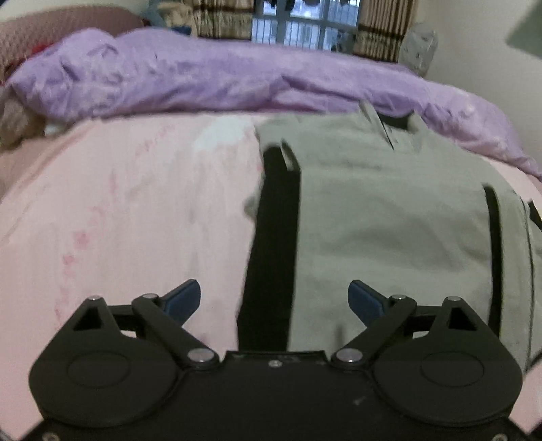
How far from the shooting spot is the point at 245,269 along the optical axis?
0.717ft

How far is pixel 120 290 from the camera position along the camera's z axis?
190 millimetres

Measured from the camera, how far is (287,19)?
2596 mm

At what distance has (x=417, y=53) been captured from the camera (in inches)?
71.30

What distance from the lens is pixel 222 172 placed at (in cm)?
33.4

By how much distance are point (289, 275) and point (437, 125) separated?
59.7 centimetres

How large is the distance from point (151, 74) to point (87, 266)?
57.9 centimetres

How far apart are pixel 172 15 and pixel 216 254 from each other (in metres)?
2.294

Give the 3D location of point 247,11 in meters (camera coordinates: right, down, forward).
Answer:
(-0.258, -1.805, 1.622)

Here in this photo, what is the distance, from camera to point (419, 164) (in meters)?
0.388

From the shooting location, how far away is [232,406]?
0.043 meters

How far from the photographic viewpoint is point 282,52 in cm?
69.7

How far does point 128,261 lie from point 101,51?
2.613 feet

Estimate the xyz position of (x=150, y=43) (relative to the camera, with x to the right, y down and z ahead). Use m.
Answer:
(-0.635, -0.894, 0.923)

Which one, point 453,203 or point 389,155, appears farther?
point 389,155

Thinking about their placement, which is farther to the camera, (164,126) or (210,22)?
(210,22)

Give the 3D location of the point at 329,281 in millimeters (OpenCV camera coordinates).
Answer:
(44, 50, 210)

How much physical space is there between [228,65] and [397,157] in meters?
0.511

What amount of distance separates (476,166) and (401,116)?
204 millimetres

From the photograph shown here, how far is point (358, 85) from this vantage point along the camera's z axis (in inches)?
21.85

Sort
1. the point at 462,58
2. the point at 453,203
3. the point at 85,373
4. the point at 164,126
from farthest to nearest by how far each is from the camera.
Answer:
the point at 462,58, the point at 164,126, the point at 453,203, the point at 85,373

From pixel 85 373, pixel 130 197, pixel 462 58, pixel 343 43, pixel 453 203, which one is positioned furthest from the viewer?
pixel 343 43
